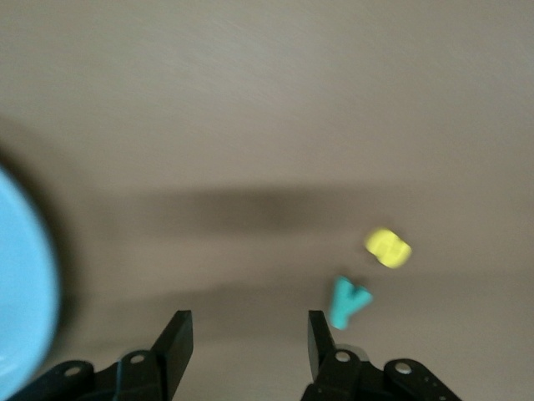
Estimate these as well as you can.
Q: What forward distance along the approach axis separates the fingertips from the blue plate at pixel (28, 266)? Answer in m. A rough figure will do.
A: ~0.03 metres
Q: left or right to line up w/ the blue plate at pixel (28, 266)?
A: Left
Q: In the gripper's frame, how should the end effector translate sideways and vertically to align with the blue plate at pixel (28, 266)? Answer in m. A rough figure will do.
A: 0.14 metres to the left / 0.02 metres up
